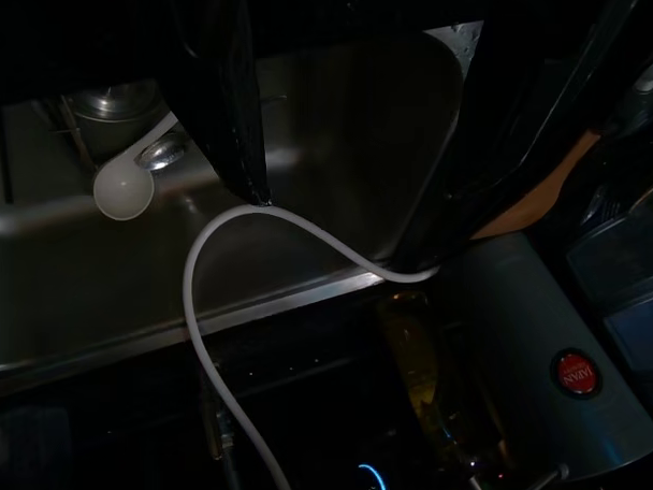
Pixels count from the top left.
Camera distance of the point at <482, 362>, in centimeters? About 46.3 centimeters.
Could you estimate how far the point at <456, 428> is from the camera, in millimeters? About 514 millimeters.
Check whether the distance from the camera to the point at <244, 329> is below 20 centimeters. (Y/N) N.
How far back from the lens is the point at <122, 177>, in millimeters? About 494 millimeters.
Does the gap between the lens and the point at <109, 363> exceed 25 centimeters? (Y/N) Y.
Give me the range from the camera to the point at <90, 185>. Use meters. About 0.503 meters.
